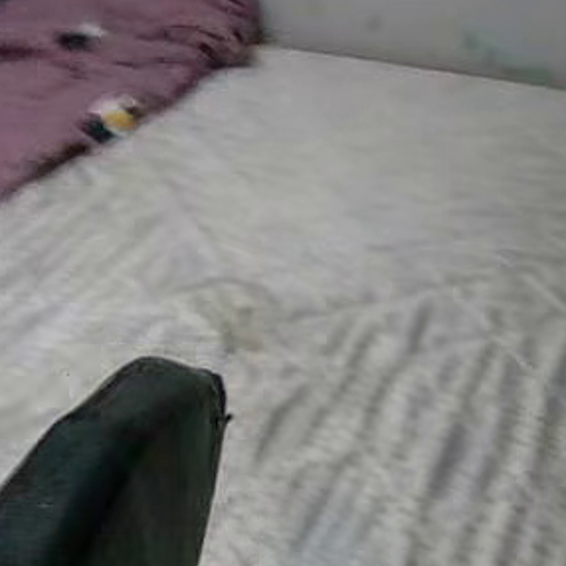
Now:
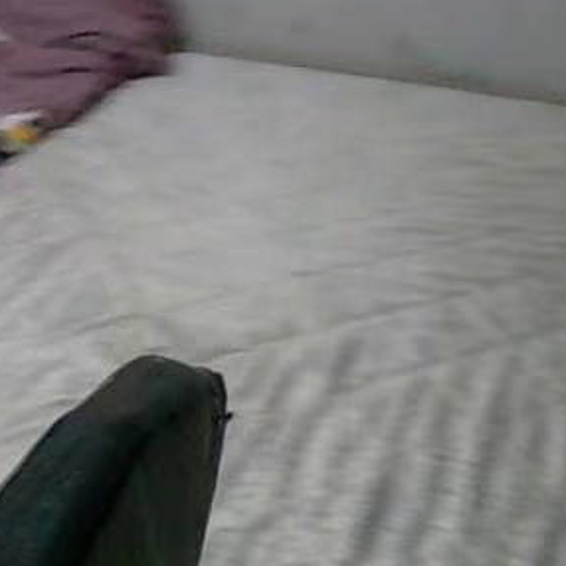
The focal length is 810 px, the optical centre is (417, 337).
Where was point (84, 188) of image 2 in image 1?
[177, 168]
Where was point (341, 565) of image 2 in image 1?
[417, 499]
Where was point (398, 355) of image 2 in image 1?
[470, 321]
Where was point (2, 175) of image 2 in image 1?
[103, 154]
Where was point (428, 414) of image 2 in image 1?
[497, 374]
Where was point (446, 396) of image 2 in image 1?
[514, 360]
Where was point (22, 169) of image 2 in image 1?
[121, 149]
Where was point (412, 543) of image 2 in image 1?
[483, 484]
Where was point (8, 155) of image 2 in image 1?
[109, 137]
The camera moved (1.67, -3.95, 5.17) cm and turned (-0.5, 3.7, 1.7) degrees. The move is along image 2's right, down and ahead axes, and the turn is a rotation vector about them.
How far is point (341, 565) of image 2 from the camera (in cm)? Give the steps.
In image 1: (417, 499)
Lens distortion: small
With the camera's turn undone = (417, 499) rotated by (0.5, -3.7, -1.7) degrees = (369, 493)
Disparity in y = 493 − 565 = -72 px
Pixels from centre = 493 − 337 = 156 px
Depth = (focal length × move down − pixels from centre × move ahead) ÷ disparity = (810 × (-3.95) − 156 × 5.17) ÷ (-72) = (-3199.5 − 806.52) ÷ (-72) = -4006.02 ÷ (-72) = 55.6 cm
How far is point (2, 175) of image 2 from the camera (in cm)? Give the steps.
In image 1: (103, 154)
Lens distortion: small
With the camera's turn undone = (103, 154) rotated by (0.5, -3.7, -1.7) degrees = (35, 152)
Disparity in x = 35 − 2 = 33 px
Pixels from centre = 35 − 417 = -382 px
Depth = (focal length × move right − pixels from centre × move ahead) ÷ disparity = (810 × 1.67 − (-382) × 5.17) ÷ 33 = (1352.7 − (-1974.94)) ÷ 33 = 3327.64 ÷ 33 = 100.8 cm
